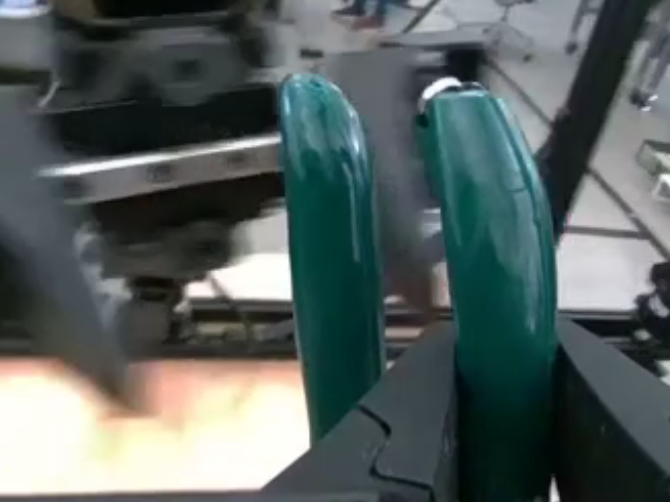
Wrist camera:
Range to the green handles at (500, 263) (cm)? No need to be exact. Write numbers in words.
Eight centimetres
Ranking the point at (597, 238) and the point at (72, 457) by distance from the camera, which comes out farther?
The point at (597, 238)
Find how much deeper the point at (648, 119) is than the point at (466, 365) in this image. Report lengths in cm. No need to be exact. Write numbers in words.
Four hundred thirty-five centimetres
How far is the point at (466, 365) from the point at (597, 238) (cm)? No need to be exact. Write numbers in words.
Three hundred four centimetres
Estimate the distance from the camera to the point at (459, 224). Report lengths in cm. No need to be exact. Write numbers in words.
Eight centimetres
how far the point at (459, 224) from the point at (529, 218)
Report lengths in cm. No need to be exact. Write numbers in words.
One centimetre
